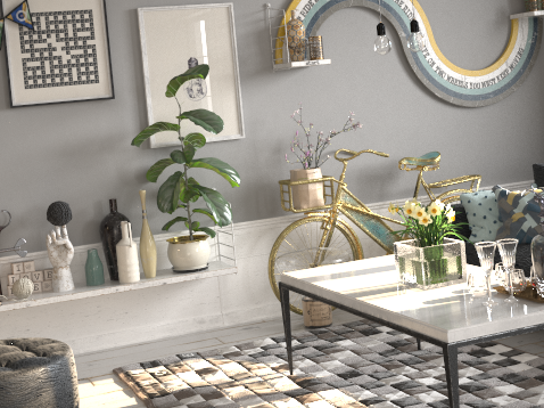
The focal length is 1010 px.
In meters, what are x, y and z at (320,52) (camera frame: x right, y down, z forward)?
(0.30, -0.93, 6.14)

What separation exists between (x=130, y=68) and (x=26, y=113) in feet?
2.08

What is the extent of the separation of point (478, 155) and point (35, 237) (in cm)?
291

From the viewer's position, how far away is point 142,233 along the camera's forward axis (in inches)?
219

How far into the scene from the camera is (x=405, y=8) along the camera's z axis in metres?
6.31

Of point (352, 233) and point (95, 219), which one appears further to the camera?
point (352, 233)

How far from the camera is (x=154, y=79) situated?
18.8ft

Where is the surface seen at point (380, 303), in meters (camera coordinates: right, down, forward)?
(0.42, 0.38, 3.93)

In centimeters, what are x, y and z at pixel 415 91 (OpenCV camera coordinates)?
(92, -72, 642)

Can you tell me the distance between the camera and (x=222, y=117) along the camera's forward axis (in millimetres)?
5905

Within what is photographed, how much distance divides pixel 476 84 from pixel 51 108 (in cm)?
275

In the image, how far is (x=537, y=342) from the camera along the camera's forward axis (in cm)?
506

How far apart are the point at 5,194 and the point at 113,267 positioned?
2.32ft

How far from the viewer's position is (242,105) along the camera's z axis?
19.6ft

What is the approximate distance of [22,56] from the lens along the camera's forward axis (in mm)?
5436

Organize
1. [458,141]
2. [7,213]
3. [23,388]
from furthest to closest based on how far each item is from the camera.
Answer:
1. [458,141]
2. [7,213]
3. [23,388]

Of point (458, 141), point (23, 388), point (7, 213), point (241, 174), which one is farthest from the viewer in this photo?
point (458, 141)

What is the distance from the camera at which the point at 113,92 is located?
18.5 ft

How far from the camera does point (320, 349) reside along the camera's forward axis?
17.1ft

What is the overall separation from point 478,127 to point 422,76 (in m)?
0.55

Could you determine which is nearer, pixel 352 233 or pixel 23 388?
pixel 23 388

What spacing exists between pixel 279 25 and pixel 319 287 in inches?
86.4

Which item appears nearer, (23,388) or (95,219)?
(23,388)
